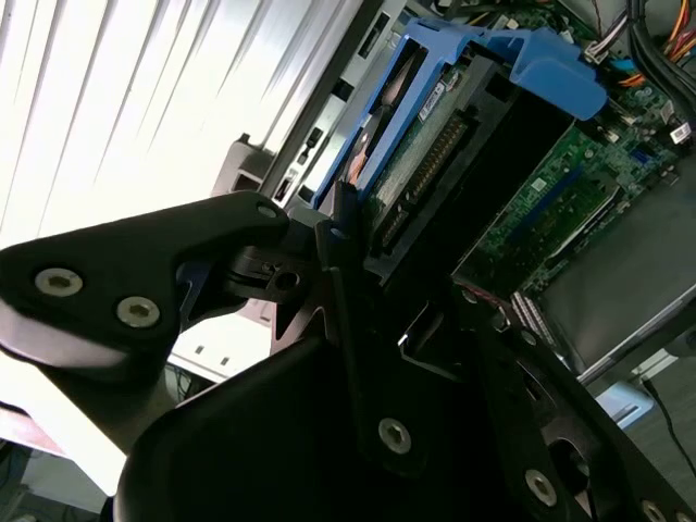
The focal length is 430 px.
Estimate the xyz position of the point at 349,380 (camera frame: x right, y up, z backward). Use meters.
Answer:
(0.000, -0.021, -0.073)

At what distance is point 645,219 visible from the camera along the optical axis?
1.444ft

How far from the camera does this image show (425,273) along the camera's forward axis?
125mm

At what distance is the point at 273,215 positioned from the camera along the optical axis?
111mm

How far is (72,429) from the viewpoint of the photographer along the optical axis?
6.7 cm

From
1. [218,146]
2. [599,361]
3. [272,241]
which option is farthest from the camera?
[218,146]

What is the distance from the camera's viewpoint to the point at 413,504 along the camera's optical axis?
6.3cm

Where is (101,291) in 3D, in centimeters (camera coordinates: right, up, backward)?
(-4.0, -0.6, -7.0)

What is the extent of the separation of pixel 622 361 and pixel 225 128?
441 mm

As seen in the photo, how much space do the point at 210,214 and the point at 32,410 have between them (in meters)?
0.05

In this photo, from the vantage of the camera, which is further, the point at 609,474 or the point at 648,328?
the point at 648,328

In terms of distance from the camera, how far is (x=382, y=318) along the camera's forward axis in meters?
0.09

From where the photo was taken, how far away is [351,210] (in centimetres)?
14.4

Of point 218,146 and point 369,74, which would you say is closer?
point 369,74

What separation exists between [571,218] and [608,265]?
0.08m

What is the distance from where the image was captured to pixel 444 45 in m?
0.14

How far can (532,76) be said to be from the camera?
9.4 centimetres

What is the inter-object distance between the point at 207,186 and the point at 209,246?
0.42 m

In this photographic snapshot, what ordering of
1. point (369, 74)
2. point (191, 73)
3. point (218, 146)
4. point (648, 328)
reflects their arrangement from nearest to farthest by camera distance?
point (369, 74), point (648, 328), point (191, 73), point (218, 146)

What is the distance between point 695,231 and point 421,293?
0.39 metres

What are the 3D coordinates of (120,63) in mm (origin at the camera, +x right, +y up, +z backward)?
(-223, 192, -419)

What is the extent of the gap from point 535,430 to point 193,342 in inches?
23.22
